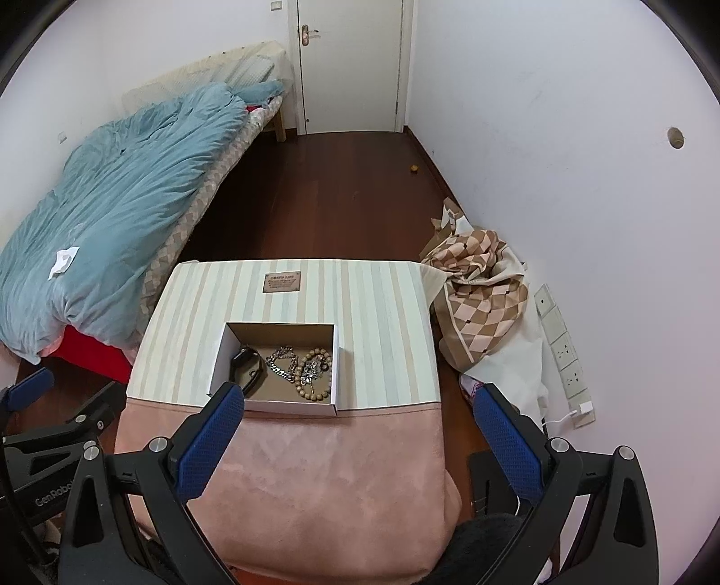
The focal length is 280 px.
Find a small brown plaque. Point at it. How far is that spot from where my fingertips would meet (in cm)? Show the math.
Where the fingertips would meet: pixel (360, 382), depth ≈ 12.9 cm
Small brown plaque: pixel (281, 281), depth ≈ 53.8 cm
Ahead = object depth − fingertip depth = 53.8 − 12.9 = 40.9 cm
Right of the fingertips ≈ -15.3 cm
Down from the fingertips ≈ -8.5 cm
Total distance = √(ahead² + right² + down²) = √(40.9² + (-15.3)² + (-8.5)²) = 44.5 cm
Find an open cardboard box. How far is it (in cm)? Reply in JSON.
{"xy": [222, 360], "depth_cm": 38.1}
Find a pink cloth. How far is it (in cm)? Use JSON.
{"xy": [314, 476], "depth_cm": 33.6}
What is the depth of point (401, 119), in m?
2.020
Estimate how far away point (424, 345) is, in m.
0.461
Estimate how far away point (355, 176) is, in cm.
162.4
